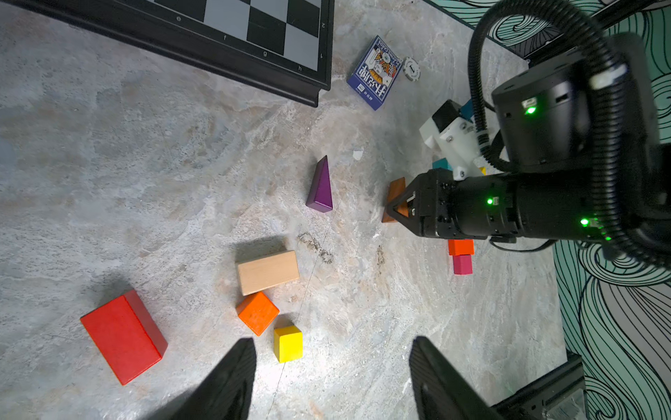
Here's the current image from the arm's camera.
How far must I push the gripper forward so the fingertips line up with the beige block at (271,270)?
approx. 12.6cm

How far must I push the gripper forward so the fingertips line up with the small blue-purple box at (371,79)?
approx. 32.0cm

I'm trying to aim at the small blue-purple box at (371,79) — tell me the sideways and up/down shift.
right: 5.9cm, up: 9.7cm

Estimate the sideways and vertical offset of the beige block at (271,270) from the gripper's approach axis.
left: 6.0cm, down: 6.7cm

